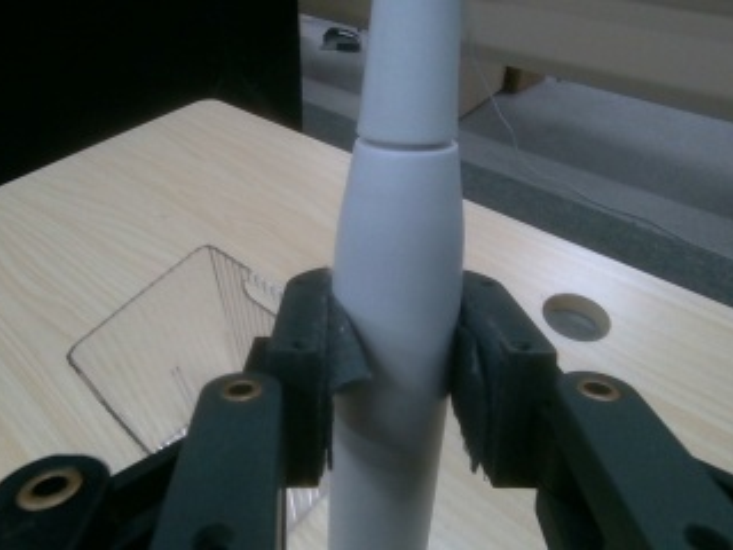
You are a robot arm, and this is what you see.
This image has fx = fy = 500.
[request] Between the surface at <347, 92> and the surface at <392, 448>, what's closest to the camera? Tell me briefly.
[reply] Closer: the surface at <392, 448>
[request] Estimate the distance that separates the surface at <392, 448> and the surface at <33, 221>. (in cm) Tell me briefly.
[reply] approx 51.1 cm
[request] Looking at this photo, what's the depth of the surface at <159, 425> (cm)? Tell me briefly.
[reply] Maybe 30.0 cm.
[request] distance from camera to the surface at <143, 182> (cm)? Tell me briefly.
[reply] Maybe 52.6 cm.
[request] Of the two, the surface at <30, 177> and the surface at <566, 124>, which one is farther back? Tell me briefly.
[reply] That would be the surface at <566, 124>.
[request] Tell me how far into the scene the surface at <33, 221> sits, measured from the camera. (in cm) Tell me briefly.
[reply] The surface at <33, 221> sits about 47.3 cm away.
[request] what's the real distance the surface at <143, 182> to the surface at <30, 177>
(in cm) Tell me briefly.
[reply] That's roughly 12.9 cm.
